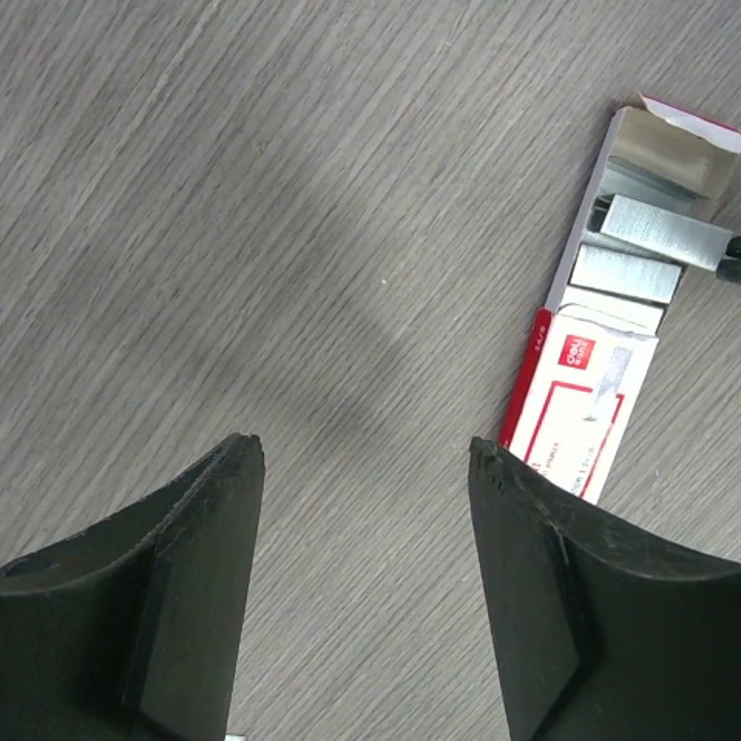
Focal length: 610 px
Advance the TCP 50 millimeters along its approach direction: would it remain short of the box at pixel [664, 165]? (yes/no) Yes.
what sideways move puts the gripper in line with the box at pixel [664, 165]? 90 millimeters to the right.
